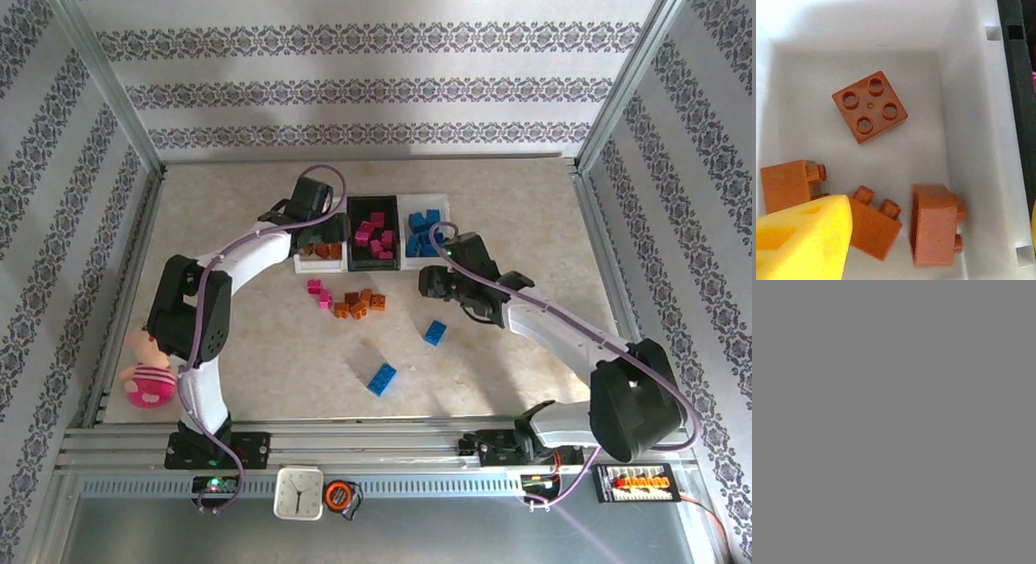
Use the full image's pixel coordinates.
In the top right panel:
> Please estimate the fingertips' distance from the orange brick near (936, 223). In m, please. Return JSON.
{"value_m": 0.059}
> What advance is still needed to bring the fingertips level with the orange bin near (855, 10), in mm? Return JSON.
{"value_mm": 81}
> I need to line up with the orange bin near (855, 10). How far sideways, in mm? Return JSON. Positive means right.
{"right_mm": -43}
